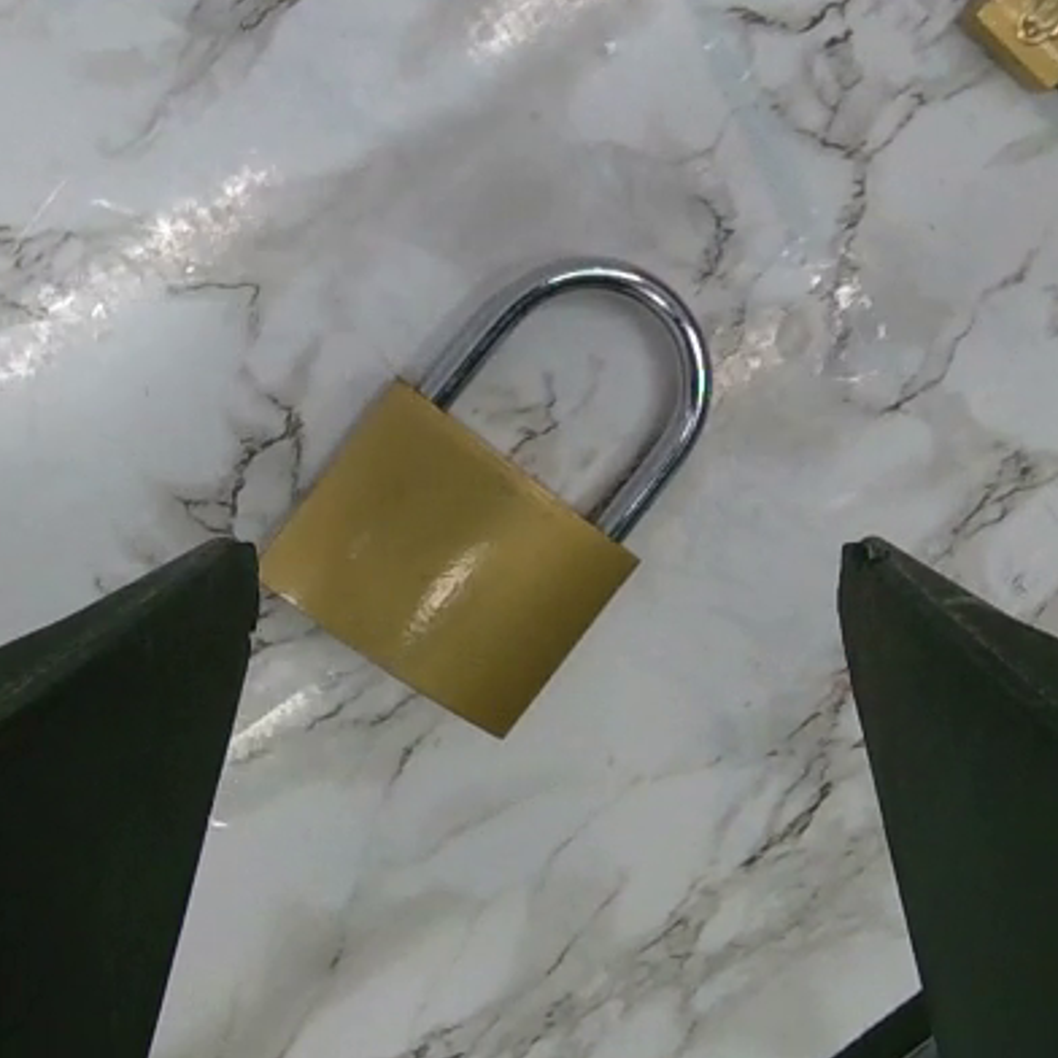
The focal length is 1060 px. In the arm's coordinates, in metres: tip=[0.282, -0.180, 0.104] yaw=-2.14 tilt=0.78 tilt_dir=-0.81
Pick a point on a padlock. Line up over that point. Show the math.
Padlock: pixel (430, 554)
Going straight down, the gripper lands at: (484, 477)
Offset right in the image ~ -0.011 m
Offset up in the image ~ -0.016 m
Image right, in the arm's axes = (cos(yaw), sin(yaw)) = (cos(-2.14), sin(-2.14)) = (-0.539, -0.842)
Image up, in the arm's axes = (-sin(yaw), cos(yaw)) = (0.842, -0.539)
Move = offset right * image right + offset up * image up = -0.011 * (-0.539, -0.842) + (-0.016) * (0.842, -0.539) = (-0.008, 0.018) m
New position = tip + move = (0.282, -0.180) + (-0.008, 0.018) = (0.274, -0.162) m
Length of the move = sqrt((-0.008)**2 + 0.018**2) = 0.01970 m
Lined up before the move (within 0.02 m)? 0.01970 < 0.02, so yes
